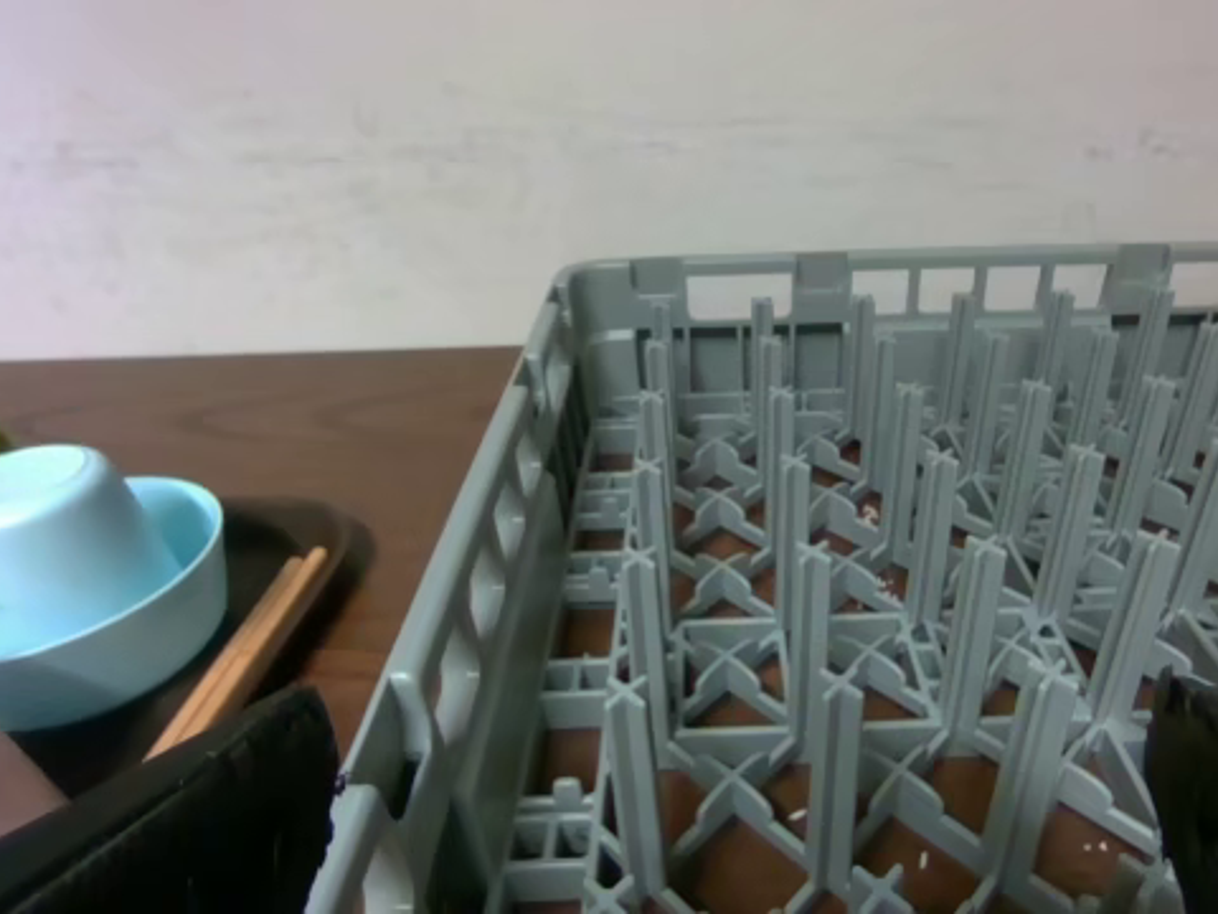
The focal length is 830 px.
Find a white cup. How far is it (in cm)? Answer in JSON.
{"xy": [52, 557], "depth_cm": 28.5}
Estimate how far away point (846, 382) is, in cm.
47.5
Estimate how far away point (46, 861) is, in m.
0.061
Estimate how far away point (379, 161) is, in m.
0.543
